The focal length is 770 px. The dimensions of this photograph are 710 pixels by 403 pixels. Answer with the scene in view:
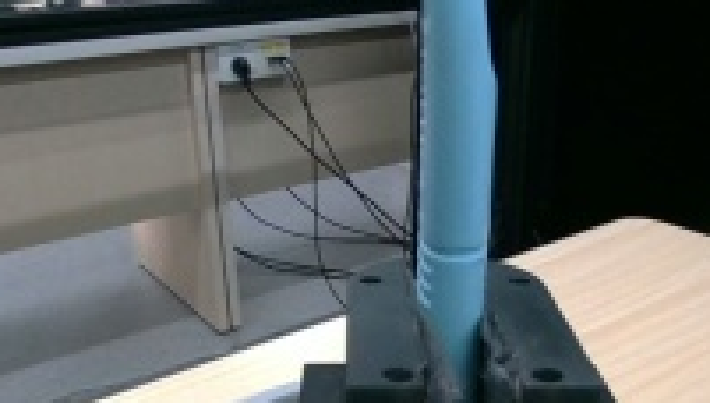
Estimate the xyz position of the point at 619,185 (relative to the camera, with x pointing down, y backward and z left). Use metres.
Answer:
(-0.027, -1.383, -0.481)

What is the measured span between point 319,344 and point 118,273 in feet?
6.069

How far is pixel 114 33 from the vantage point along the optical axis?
3.628 feet

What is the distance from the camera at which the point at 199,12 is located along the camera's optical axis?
1173 millimetres

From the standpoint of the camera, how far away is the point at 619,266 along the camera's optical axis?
0.593m

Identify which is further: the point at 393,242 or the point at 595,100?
the point at 393,242

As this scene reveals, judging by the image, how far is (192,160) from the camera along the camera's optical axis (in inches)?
65.73

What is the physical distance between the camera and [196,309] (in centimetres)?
194.3

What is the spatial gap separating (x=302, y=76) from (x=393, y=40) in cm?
27.1

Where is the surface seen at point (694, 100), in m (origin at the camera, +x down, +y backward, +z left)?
(-0.159, -1.221, -0.541)

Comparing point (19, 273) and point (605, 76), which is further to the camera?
point (19, 273)

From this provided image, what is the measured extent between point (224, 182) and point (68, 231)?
344 mm

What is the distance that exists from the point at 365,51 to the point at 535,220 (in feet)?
1.964

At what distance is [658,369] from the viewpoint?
450 millimetres

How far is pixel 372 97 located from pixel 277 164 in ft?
0.976

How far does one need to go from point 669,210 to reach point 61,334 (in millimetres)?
1419

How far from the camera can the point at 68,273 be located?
2.226 meters

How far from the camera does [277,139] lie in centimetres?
176.6

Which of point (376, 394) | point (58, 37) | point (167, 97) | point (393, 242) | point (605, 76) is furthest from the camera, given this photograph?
point (393, 242)

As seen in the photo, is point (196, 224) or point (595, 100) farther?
point (196, 224)

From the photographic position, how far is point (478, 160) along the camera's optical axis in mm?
85

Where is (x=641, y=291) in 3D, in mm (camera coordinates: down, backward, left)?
(66, -551, -210)

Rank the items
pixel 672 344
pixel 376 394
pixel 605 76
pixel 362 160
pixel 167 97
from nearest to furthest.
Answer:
1. pixel 376 394
2. pixel 672 344
3. pixel 605 76
4. pixel 167 97
5. pixel 362 160
